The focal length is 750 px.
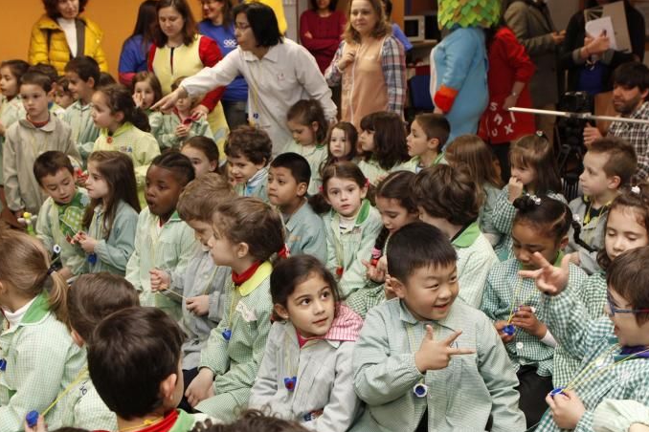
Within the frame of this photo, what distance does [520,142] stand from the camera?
3.30 metres

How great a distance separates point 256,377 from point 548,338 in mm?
895

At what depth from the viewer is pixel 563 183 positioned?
160 inches

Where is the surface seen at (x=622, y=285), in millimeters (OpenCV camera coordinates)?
(651, 152, 1664)

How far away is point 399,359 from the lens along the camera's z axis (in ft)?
6.03

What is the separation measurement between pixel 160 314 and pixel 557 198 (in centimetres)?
173

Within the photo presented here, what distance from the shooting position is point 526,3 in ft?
18.5

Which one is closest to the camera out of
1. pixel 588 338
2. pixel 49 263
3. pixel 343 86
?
pixel 588 338

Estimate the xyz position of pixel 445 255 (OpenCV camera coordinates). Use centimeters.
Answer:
(31, 10, 194)

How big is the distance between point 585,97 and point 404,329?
2.75m

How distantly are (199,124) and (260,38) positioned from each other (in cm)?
67

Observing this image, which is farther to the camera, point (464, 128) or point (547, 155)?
point (464, 128)

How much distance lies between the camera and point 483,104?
4.35 meters

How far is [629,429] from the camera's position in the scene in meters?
1.39

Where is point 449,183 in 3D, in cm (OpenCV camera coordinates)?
(42, -11, 255)

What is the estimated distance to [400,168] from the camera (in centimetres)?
359

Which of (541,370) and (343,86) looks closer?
(541,370)

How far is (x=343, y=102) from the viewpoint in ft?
15.6

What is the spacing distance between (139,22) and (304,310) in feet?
14.1

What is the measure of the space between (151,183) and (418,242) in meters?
1.52

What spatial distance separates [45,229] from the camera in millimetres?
3579

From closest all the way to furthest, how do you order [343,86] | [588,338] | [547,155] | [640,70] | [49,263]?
[588,338] → [49,263] → [547,155] → [640,70] → [343,86]

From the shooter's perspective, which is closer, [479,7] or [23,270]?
[23,270]
